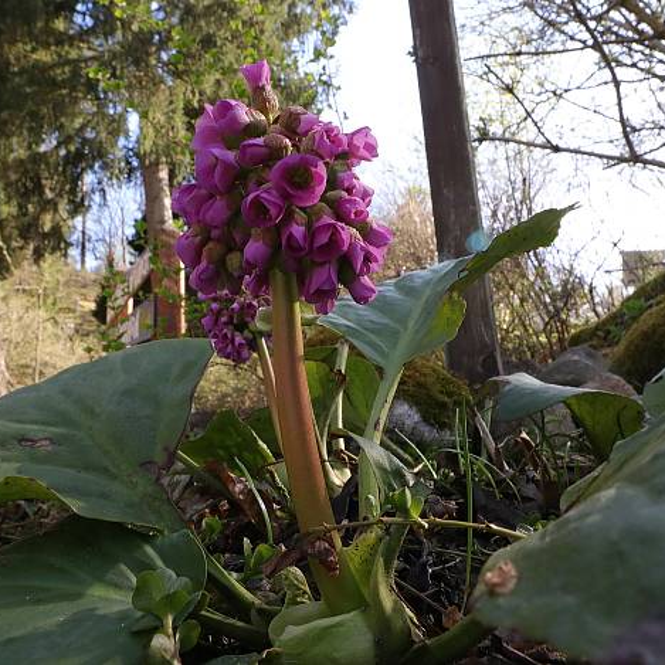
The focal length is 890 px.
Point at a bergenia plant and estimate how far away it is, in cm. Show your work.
Position in the image: (280, 253)
Endpoints: (263, 61), (331, 601)
Size in pixels = sqrt((331 - 263)^2 + (601 - 61)^2) = 544 px
True size ≈ 26.7 cm
Depth = focal length * true size / size in pixels = 890 * 26.7 / 544 = 43.7 cm
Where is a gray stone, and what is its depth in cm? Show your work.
Position in the image: (574, 367)
Endpoints: (536, 376), (606, 359)
Size in pixels = sqrt((606 - 536)^2 + (376 - 359)^2) = 72 px
True size ≈ 9.2 cm
Depth = focal length * true size / size in pixels = 890 * 9.2 / 72 = 113.7 cm
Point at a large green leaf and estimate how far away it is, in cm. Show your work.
Position in the image: (427, 305)
Endpoints: (365, 353), (572, 209)
Size in pixels = sqrt((572 - 365)^2 + (353 - 209)^2) = 252 px
True size ≈ 16.3 cm
Depth = focal length * true size / size in pixels = 890 * 16.3 / 252 = 57.6 cm
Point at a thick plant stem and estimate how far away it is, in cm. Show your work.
Position in the image: (302, 434)
Endpoints: (274, 272), (333, 610)
Size in pixels = sqrt((333 - 274)^2 + (610 - 272)^2) = 343 px
True size ≈ 16.7 cm
Depth = focal length * true size / size in pixels = 890 * 16.7 / 343 = 43.3 cm
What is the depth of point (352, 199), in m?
0.446
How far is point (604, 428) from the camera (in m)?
0.585
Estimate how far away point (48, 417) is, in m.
0.483
